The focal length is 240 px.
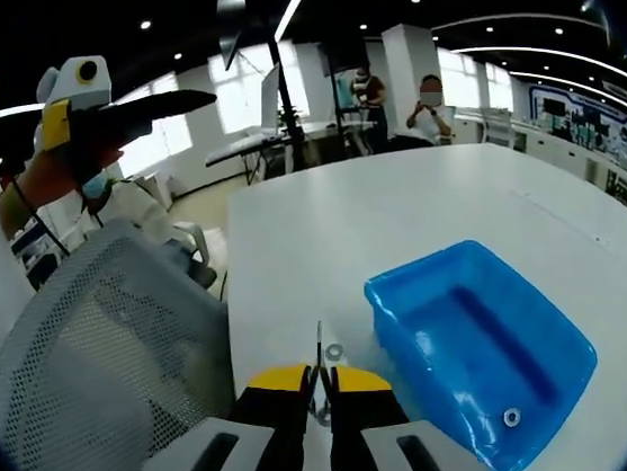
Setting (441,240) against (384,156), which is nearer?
(441,240)

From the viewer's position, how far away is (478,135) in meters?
2.224

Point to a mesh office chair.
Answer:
[102, 335]

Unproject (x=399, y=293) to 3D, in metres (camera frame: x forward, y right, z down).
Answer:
(0.181, 0.069, 0.047)

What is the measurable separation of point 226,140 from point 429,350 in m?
4.239

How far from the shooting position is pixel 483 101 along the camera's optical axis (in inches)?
159.36

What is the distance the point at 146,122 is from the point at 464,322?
0.348 m

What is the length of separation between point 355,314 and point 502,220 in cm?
30.0

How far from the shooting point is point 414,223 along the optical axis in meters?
0.332

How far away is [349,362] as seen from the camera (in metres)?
0.168

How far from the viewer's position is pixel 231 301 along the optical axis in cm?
25.7

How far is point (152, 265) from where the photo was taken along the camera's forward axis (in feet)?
0.620

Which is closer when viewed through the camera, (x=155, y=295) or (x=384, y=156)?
(x=155, y=295)

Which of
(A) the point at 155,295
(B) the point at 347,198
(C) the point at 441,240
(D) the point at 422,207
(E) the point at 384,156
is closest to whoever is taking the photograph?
(A) the point at 155,295

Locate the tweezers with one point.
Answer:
(318, 346)

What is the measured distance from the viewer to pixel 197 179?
3829 mm

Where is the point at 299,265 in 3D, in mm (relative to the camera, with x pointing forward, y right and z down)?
(295, -17, 37)

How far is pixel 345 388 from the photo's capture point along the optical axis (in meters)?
0.075

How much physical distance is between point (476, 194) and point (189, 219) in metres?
3.098
